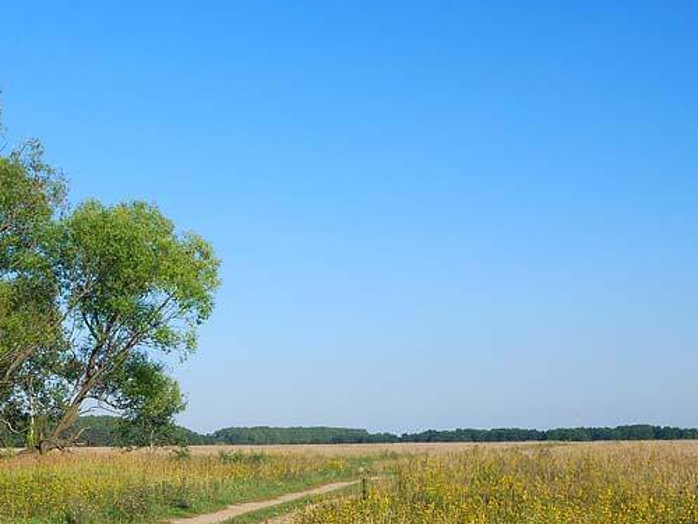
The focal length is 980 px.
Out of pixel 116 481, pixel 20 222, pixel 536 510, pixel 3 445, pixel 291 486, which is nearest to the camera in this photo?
pixel 536 510

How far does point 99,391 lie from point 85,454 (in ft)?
13.0

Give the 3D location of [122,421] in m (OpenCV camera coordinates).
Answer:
(-10.75, 7.54, 45.48)

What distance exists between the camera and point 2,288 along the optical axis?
33632 millimetres

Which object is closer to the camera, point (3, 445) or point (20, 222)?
point (20, 222)

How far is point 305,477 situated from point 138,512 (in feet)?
46.3

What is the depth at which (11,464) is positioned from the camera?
90.7 feet

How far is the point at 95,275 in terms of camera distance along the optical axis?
37.5 metres

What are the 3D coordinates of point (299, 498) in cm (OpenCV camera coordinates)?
(-130, 617, 2524)

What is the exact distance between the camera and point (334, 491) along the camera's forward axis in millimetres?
26806

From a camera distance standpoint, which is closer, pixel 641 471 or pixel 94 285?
pixel 641 471

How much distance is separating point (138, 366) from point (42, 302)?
5140mm

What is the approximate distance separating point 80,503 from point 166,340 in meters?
19.2

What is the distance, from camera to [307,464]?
38.1m

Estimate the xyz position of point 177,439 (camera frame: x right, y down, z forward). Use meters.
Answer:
(-9.12, 9.46, 51.28)

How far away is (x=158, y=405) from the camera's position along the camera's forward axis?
132 feet

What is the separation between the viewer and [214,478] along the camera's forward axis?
27.2 meters

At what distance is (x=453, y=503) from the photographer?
13.8 metres

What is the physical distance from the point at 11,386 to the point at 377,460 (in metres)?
19.0

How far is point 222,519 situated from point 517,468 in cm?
650

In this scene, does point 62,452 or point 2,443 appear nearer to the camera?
point 62,452

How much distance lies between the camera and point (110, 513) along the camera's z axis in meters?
19.5

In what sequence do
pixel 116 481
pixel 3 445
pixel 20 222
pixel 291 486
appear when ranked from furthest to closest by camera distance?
pixel 3 445
pixel 20 222
pixel 291 486
pixel 116 481
